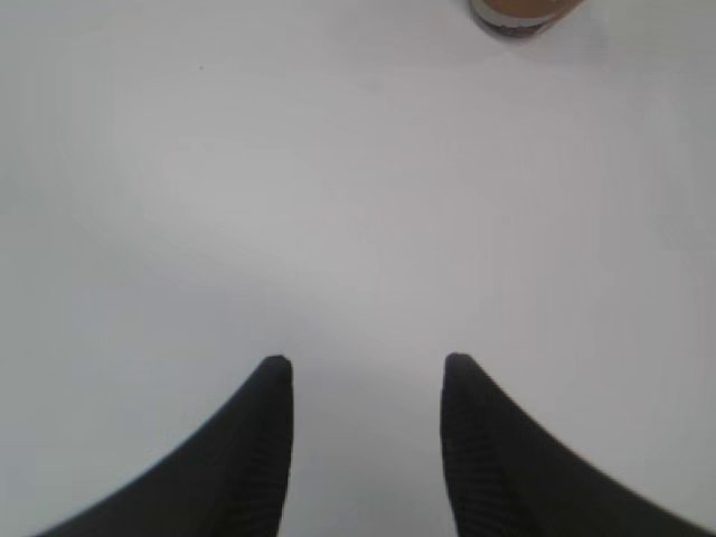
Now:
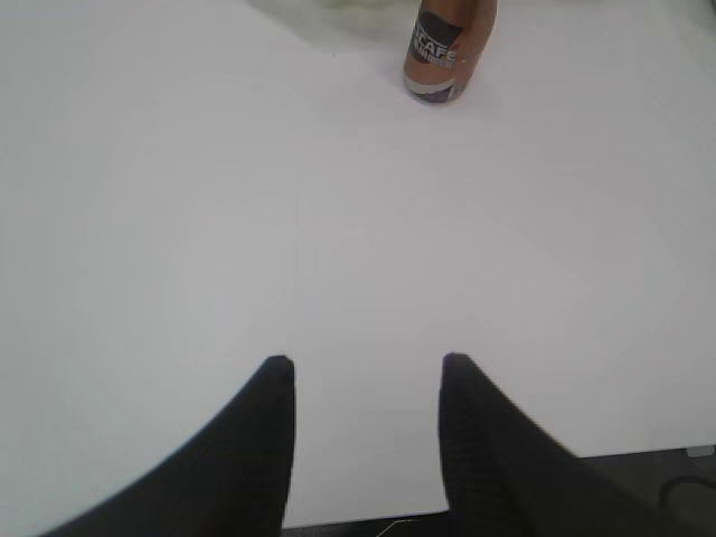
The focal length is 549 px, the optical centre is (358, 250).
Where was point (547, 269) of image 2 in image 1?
[630, 306]
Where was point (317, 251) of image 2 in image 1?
[322, 277]
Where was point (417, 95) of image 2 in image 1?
[491, 27]
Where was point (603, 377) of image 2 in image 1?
[673, 451]
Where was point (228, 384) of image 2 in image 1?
hidden
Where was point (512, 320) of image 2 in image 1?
[575, 378]
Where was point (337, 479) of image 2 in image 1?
out of view
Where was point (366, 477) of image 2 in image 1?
out of view
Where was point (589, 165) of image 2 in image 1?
[712, 149]
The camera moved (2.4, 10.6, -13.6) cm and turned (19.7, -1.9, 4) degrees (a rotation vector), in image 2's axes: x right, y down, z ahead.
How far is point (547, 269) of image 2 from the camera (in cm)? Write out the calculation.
Match in image 1: (630, 306)
Lens distortion: small
With the camera's turn undone = (630, 306) rotated by (-19.7, 1.9, -4) degrees = (692, 492)
Parallax in y = 492 − 269 = 223 px
Pixels from centre = 492 − 250 = 242 px
Depth = (focal length × move down − pixels from centre × move ahead) ÷ parallax = (549 × 10.6 − 242 × (-13.6)) ÷ 223 = (5819.4 − (-3291.2)) ÷ 223 = 9110.6 ÷ 223 = 40.9 cm
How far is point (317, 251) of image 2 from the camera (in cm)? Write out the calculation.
Match in image 1: (322, 277)
Lens distortion: small
With the camera's turn undone = (322, 277) rotated by (-19.7, 1.9, -4) degrees = (347, 479)
Parallax in y = 479 − 251 = 228 px
Pixels from centre = 479 − 250 = 229 px
Depth = (focal length × move down − pixels from centre × move ahead) ÷ parallax = (549 × 10.6 − 229 × (-13.6)) ÷ 228 = (5819.4 − (-3114.4)) ÷ 228 = 8933.8 ÷ 228 = 39.2 cm
